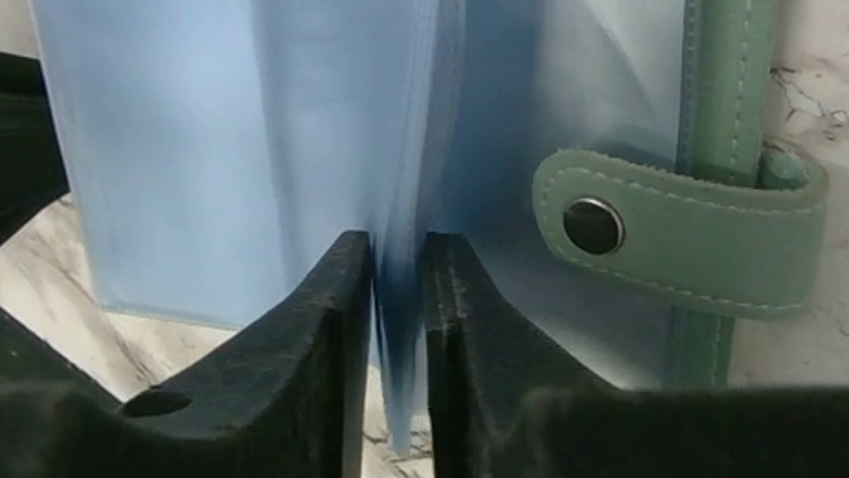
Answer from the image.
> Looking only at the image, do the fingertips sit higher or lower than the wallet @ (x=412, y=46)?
lower
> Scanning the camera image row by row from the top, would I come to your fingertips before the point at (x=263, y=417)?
yes
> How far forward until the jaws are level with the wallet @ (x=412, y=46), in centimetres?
1.7cm
